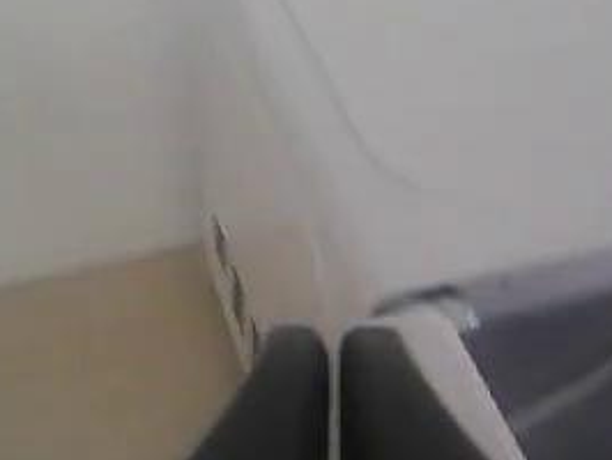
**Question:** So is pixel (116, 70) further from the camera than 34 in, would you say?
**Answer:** no

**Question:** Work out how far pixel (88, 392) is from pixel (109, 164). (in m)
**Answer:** roughly 0.131 m

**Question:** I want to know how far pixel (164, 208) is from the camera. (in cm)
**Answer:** roughly 69.2 cm

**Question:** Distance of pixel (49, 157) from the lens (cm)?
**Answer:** roughly 63.6 cm

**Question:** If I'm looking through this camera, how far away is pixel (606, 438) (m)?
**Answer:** roughly 0.548 m

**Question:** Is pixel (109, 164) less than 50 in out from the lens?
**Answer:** yes

